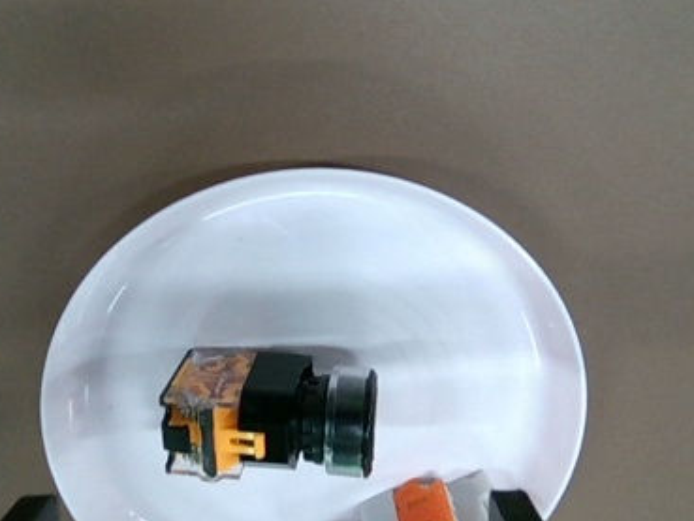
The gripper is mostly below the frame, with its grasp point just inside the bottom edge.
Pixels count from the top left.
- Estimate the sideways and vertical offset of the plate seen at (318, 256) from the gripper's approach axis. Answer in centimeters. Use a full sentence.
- In the gripper frame, pointing the fingers straight at the plate seen at (318, 256) calls for a shift of 1.1 cm right and 4.5 cm up.
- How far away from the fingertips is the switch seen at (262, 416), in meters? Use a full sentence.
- The switch seen at (262, 416) lies roughly 0.058 m from the fingertips.
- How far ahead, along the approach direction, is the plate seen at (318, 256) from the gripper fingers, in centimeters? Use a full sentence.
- Along the tool axis, the plate seen at (318, 256) sits beyond the tool tip by 8.2 cm.
